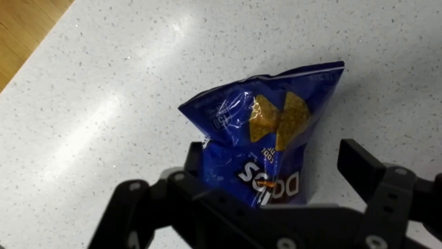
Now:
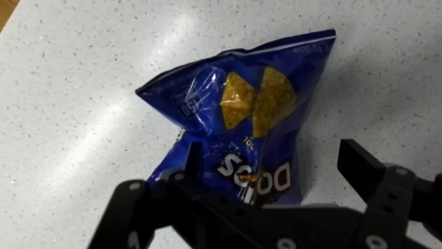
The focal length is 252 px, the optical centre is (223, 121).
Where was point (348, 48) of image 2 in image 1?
[353, 75]
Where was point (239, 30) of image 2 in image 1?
[259, 54]
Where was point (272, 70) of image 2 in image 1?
[292, 94]
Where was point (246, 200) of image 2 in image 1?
[263, 203]
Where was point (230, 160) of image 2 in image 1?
[250, 168]
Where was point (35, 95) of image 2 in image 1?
[69, 99]
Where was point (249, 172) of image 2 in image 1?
[266, 179]
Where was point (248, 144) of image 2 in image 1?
[265, 154]
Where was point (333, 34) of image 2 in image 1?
[342, 65]
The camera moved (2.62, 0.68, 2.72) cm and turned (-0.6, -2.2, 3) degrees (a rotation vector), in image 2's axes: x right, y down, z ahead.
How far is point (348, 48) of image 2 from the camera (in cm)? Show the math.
Same point in image 1: (353, 75)
Lens distortion: small
With the camera's turn undone = (353, 75) rotated by (0.6, 2.2, -3) degrees = (363, 64)
Parallax in y = 64 - 48 = 16 px
Pixels from centre = 64 - 121 = -57 px
Depth = (focal length · move down - pixels from centre · move ahead) / parallax = (252 · 0.68 - (-57) · 2.72) / 16 = (171.36 - (-155.04)) / 16 = 326.4 / 16 = 20.4 cm
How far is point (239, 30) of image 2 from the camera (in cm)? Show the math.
Same point in image 1: (259, 54)
Lens distortion: small
With the camera's turn undone = (259, 54) rotated by (0.6, 2.2, -3) degrees = (265, 49)
Parallax in x = 265 - 239 = 26 px
Pixels from centre = 265 - 223 = 42 px
Depth = (focal length · move right - pixels from centre · move ahead) / parallax = (252 · 2.62 - 42 · 2.72) / 26 = (660.24 - 114.24) / 26 = 546 / 26 = 21.0 cm
